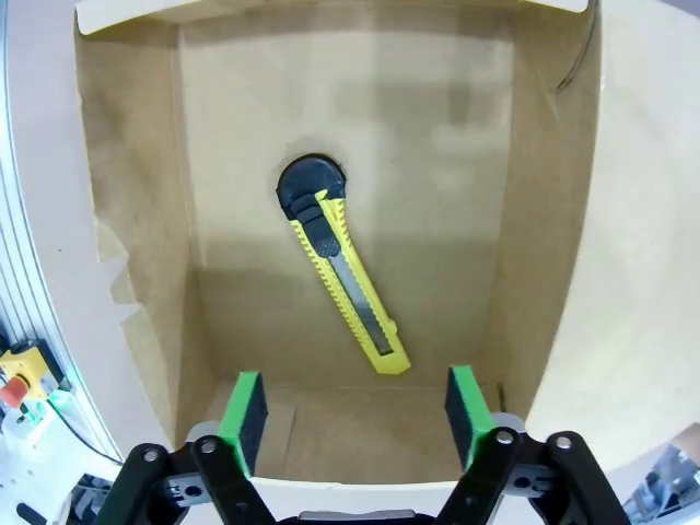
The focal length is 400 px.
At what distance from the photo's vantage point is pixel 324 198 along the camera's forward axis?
8.10 inches

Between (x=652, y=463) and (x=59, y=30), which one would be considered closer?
(x=59, y=30)

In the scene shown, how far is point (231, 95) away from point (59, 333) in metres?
0.46

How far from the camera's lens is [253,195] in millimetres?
214

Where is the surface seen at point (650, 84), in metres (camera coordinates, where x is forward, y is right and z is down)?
(0.097, 0.103, -0.064)

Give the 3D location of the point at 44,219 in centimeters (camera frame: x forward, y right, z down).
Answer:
(22.6, -22.3, -3.7)

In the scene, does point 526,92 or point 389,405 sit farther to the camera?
point 389,405

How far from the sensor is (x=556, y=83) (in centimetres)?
13.4

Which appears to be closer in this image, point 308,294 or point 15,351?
point 308,294

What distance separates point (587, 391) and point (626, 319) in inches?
1.57

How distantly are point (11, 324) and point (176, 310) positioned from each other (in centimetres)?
49.6

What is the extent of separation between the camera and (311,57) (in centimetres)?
18.1

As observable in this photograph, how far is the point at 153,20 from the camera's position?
0.482 ft

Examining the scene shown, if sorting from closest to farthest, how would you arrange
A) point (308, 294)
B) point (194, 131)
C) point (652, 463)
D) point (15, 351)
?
point (194, 131)
point (308, 294)
point (652, 463)
point (15, 351)

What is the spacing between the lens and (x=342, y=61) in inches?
7.14

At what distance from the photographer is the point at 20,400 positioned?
0.39m

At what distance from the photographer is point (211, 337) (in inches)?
10.00

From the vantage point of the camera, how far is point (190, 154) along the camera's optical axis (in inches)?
8.02

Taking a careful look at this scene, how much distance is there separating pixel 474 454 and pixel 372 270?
0.14 meters

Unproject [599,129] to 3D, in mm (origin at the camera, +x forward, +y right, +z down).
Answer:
(107, 82, -47)

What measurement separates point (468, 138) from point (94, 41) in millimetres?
181

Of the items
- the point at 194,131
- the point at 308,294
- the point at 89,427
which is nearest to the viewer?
the point at 194,131
